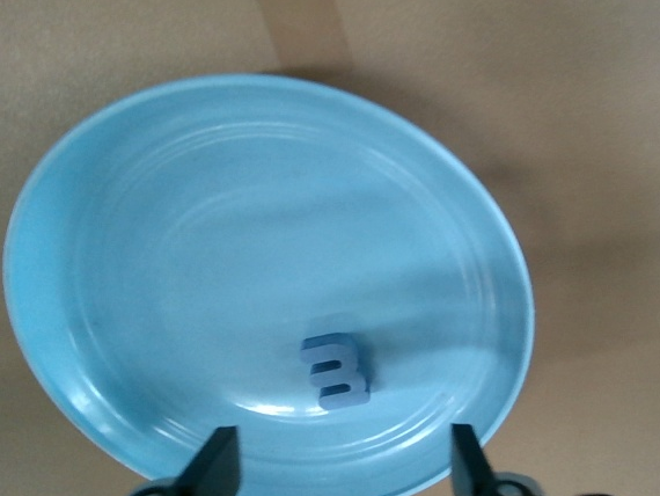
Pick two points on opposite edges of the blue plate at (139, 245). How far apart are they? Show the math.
Actual size ~ 19.0 cm
Opposite edges: (17, 202), (521, 384)
Apparent size = sqrt((521 - 17)**2 + (384 - 202)**2) = 536 px
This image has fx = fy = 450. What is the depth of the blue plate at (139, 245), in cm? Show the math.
Depth = focal length * actual size / apparent size = 450 * 19.0 / 536 = 16.0 cm
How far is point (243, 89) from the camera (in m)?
0.133
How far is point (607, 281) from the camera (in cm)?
18.3
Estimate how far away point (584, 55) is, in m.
0.146
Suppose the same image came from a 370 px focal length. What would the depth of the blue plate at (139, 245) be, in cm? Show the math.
Depth = focal length * actual size / apparent size = 370 * 19.0 / 536 = 13.1 cm
